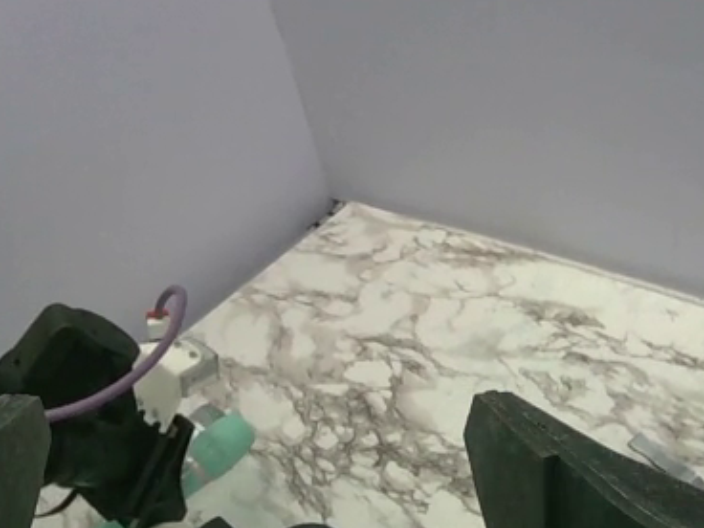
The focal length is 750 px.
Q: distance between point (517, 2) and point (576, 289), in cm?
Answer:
around 30.9 centimetres
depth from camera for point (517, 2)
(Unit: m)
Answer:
around 0.747 metres
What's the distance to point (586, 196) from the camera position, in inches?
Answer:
around 32.5 inches
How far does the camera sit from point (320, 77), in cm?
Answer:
around 100.9 centimetres
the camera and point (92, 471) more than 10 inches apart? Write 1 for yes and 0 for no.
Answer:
1
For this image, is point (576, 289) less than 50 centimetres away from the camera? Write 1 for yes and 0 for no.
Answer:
0
